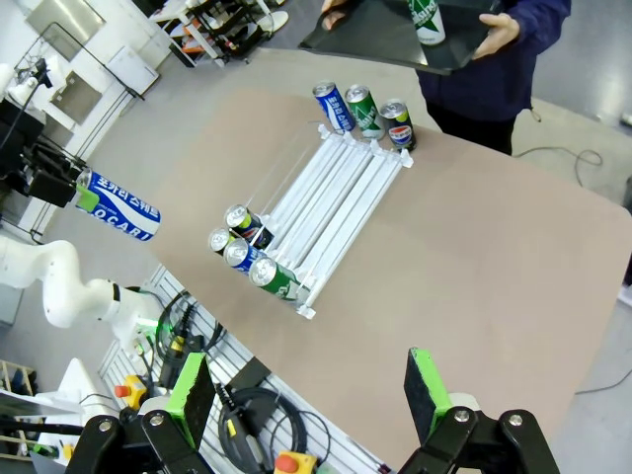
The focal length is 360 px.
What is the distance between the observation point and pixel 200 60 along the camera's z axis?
10.782 feet

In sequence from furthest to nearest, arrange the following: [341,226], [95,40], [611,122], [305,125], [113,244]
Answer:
[95,40] > [113,244] > [611,122] > [305,125] > [341,226]

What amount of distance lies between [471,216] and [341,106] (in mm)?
362

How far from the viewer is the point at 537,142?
1504 mm

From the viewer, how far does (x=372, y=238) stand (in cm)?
67.7

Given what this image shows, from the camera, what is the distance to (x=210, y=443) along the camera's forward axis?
0.798 m

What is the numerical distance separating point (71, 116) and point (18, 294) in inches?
89.85

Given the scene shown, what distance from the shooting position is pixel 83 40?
2949 mm

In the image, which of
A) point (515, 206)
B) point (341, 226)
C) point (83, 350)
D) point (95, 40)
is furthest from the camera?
point (95, 40)

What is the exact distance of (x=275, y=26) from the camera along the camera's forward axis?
280.6cm

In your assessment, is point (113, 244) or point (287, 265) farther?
point (113, 244)

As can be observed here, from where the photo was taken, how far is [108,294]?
859mm

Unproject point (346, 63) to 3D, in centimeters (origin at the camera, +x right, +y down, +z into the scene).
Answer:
(19.9, -127.7, 227.3)

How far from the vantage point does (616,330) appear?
1.051 m

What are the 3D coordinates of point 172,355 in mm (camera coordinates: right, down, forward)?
(-407, 304, 924)

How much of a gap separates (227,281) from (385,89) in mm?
1726

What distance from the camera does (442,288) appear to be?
1.918 feet

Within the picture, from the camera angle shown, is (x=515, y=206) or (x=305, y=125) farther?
(x=305, y=125)

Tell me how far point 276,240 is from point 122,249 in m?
2.340

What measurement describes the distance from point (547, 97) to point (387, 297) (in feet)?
5.715

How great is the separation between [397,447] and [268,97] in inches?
37.59

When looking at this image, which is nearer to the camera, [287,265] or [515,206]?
[515,206]

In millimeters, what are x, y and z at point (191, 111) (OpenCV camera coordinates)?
(-1116, -1205, 2892)
